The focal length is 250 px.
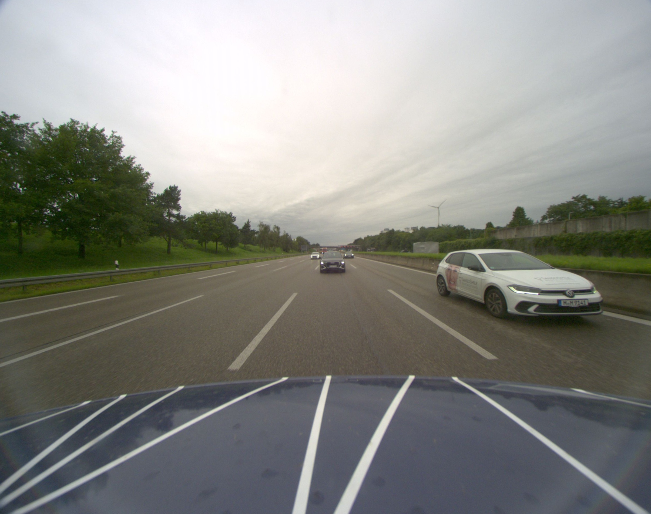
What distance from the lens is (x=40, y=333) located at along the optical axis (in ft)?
18.8

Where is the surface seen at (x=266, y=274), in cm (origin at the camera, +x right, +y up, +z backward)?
(-438, -131, -1841)

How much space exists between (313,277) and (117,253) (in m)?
28.1

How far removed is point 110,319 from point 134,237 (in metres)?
22.0

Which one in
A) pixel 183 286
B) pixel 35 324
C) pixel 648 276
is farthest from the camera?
pixel 183 286

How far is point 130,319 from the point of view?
265 inches

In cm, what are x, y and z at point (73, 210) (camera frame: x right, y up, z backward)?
(-2096, 389, -2073)

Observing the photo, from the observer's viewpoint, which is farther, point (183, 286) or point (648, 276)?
point (183, 286)

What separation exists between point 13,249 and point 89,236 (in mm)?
6770

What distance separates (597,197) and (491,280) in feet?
227

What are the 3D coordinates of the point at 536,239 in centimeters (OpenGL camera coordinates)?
(3639, 305, -4182)

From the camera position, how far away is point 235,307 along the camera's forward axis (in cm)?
763

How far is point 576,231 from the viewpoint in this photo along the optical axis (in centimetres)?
3560

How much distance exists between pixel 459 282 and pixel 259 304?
6.28 m

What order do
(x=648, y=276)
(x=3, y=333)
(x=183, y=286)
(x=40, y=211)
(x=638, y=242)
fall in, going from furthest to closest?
(x=638, y=242) → (x=40, y=211) → (x=183, y=286) → (x=3, y=333) → (x=648, y=276)

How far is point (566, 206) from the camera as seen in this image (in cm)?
5407

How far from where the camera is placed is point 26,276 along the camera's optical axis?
1714cm

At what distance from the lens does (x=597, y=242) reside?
106 ft

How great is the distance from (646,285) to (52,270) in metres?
31.9

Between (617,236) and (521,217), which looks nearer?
(617,236)

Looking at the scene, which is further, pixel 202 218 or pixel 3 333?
pixel 202 218

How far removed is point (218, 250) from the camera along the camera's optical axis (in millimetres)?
57807

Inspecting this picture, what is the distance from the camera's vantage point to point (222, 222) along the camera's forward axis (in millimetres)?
52286
